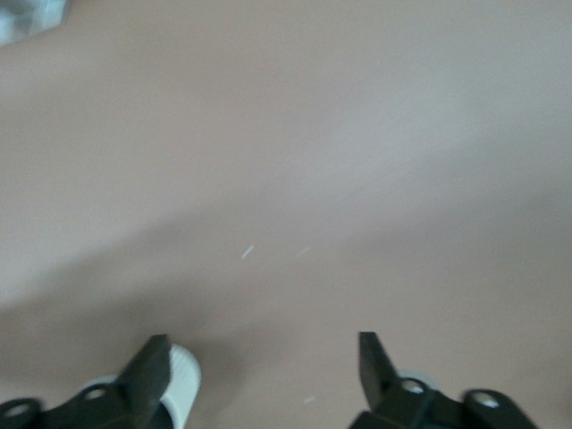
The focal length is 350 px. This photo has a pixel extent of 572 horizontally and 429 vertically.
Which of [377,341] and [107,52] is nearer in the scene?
[377,341]

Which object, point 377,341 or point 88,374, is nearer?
point 377,341

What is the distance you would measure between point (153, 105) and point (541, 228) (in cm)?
47.7

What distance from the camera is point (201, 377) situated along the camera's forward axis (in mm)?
394

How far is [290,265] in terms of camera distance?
0.400 meters

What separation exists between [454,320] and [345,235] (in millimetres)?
164

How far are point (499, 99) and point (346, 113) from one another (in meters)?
0.184

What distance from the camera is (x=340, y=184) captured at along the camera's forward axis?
0.402 metres

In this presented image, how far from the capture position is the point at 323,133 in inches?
15.80

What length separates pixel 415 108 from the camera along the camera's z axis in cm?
40.4

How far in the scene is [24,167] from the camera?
15.32 inches

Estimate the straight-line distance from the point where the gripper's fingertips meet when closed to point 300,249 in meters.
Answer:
0.238

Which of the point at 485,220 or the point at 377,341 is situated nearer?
the point at 377,341

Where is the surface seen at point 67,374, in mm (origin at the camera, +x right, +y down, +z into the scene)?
(-250, 180, 388)

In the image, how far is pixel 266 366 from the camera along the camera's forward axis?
39.8cm

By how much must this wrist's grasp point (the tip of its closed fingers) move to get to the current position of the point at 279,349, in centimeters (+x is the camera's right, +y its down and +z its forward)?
(0.0, 9.5, 23.5)

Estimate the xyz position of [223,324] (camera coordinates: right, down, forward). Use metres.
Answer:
(-0.074, 0.125, 0.396)

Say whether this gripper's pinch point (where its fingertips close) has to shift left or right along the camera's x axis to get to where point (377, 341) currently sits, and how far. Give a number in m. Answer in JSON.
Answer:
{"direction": "right", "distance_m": 0.046}

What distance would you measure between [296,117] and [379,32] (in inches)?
5.55

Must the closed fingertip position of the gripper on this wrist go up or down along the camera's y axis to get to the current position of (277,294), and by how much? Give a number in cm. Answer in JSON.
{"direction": "down", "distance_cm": 3.1}

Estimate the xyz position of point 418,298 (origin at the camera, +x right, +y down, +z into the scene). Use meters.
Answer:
(0.153, 0.097, 0.403)

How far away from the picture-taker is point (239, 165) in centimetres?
39.8

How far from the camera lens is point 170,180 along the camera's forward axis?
1.295 ft

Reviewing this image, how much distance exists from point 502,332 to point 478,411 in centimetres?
38.2

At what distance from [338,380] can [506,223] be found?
0.270 m
